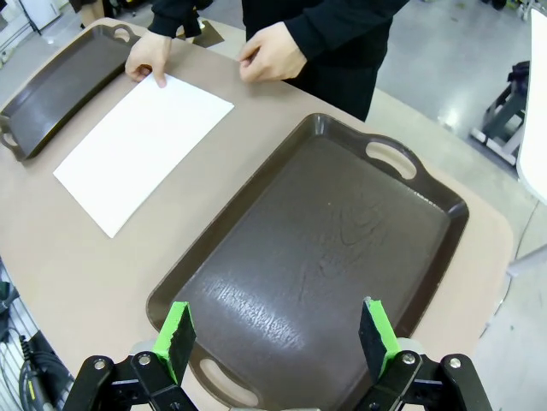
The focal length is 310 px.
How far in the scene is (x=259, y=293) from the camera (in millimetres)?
375

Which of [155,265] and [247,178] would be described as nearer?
[155,265]

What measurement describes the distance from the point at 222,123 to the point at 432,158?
144.2 cm

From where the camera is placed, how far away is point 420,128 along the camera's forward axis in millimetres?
1637

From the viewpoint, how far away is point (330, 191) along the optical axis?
426 mm

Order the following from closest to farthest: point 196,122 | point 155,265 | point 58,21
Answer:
point 155,265, point 196,122, point 58,21

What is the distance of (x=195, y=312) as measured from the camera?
36.7 cm

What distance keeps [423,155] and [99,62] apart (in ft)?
5.173

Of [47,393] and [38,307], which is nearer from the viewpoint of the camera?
[38,307]

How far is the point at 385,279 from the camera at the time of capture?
1.228 ft

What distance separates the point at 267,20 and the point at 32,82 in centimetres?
62.7

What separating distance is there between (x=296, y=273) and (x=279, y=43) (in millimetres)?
333

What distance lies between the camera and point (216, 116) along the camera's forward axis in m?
0.493

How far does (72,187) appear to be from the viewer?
0.458 meters

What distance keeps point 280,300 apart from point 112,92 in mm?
530

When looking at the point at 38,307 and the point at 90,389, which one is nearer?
the point at 90,389

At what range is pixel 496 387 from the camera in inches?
41.38

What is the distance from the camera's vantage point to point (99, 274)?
39.4 centimetres

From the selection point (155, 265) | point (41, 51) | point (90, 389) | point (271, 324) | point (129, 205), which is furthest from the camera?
point (41, 51)

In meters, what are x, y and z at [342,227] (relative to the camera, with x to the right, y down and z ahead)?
(0.090, 0.016, 0.404)

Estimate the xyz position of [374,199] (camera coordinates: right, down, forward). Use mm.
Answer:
(141, -22, 419)

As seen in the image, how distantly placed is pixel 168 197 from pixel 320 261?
0.770ft

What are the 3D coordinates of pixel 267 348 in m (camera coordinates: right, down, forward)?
(-0.009, 0.158, 0.347)
